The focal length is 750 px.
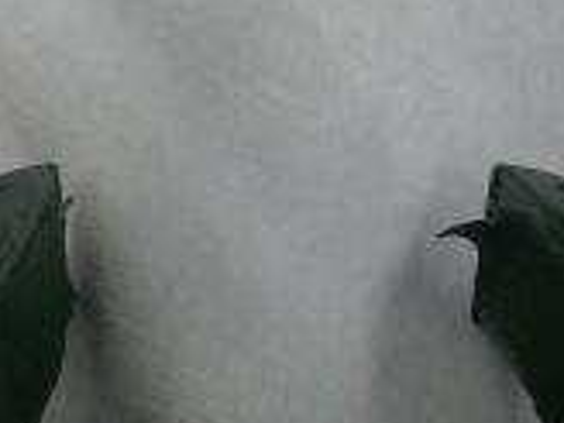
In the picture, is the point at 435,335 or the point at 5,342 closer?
the point at 5,342

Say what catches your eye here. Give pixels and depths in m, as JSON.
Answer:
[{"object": "towel", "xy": [266, 25], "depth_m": 0.153}]

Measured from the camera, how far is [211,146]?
14.4cm

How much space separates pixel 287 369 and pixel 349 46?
68 millimetres

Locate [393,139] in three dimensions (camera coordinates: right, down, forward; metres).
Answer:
(0.021, -0.014, 0.149)

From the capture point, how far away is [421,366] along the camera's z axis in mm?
133

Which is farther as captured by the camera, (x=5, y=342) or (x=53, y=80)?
(x=53, y=80)

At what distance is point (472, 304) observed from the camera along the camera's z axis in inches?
5.06

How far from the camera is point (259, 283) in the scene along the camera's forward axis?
0.441 ft

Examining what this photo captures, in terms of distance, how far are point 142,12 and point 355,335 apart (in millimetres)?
77

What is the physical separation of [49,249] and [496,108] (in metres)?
0.100

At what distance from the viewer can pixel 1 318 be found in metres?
0.076

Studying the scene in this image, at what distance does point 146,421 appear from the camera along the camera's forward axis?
0.125 meters

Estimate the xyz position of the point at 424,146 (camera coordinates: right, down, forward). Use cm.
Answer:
(2.8, -1.3, 14.9)

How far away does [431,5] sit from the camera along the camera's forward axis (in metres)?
0.163

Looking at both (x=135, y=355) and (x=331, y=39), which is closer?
(x=135, y=355)

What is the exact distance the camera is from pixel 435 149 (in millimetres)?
150
